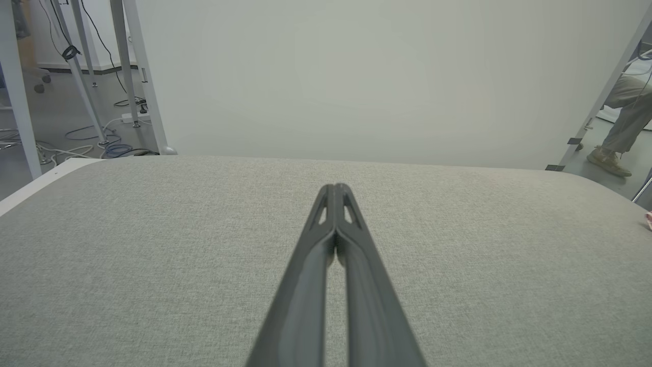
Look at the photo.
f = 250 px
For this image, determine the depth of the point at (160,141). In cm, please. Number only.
70.1
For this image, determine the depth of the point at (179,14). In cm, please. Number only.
54.0
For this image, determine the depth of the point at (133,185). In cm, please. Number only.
35.2
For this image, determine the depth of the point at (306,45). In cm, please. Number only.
57.7
